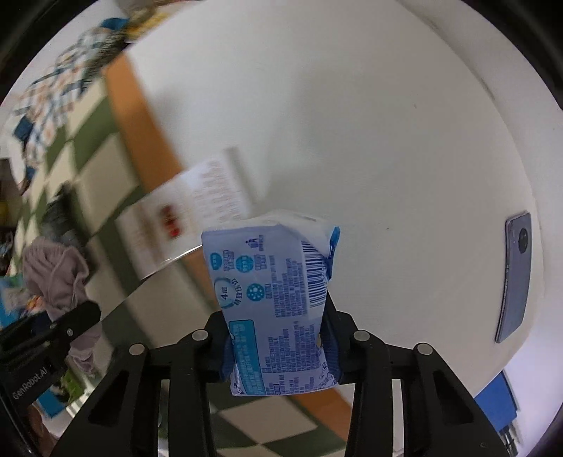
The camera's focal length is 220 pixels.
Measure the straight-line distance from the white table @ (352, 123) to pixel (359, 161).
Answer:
Roughly 3.0 cm in a straight line.
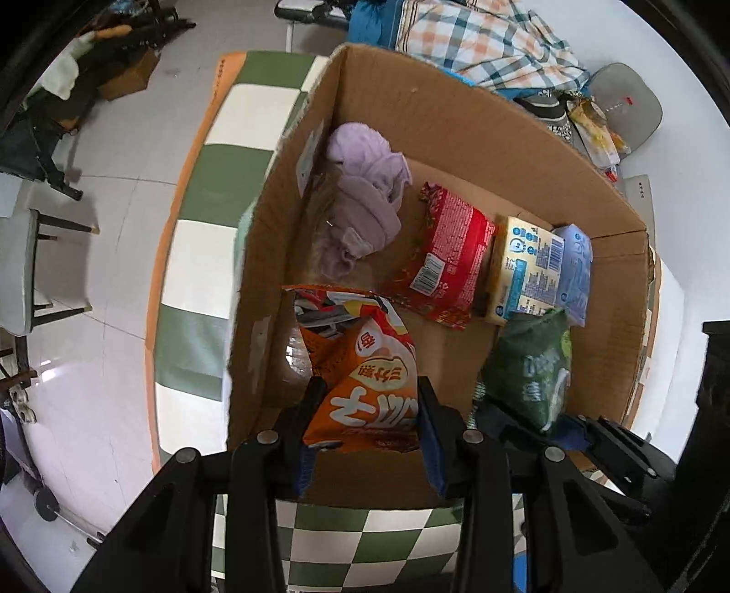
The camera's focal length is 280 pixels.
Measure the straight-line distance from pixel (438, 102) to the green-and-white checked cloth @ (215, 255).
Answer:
Roughly 20.1 cm in a straight line.
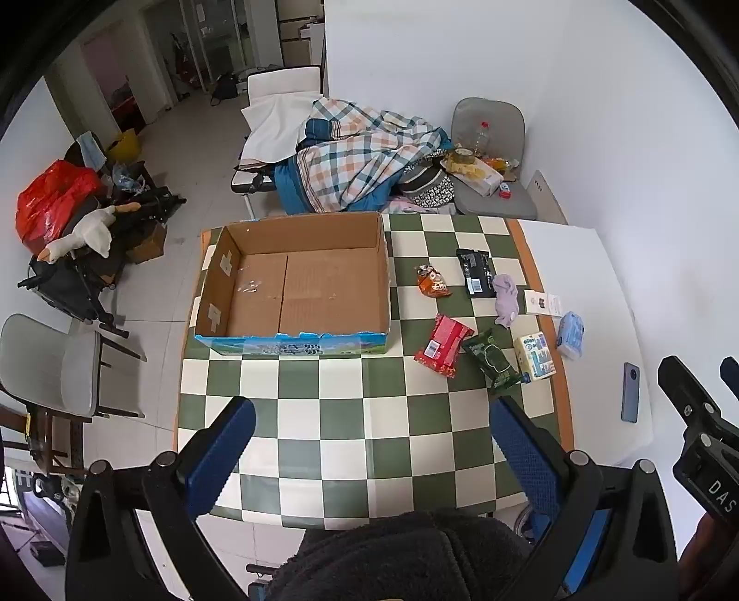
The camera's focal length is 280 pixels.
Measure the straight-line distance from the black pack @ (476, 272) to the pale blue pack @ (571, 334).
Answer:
Roughly 25.7 cm in a straight line.
